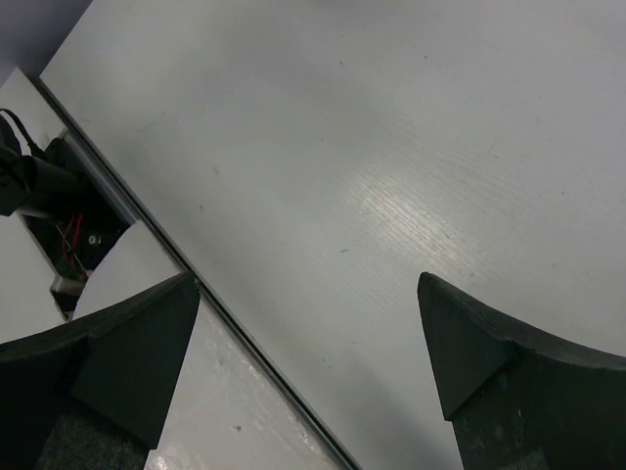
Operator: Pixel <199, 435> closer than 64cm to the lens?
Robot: yes
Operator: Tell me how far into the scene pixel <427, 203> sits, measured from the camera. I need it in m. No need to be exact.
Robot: around 0.30m
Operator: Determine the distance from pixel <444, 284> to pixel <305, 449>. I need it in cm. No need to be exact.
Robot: around 23cm
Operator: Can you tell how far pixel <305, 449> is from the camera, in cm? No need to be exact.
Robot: around 29cm
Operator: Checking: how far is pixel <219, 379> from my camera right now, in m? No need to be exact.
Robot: around 0.33m
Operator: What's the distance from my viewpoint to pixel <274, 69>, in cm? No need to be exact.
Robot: around 39cm
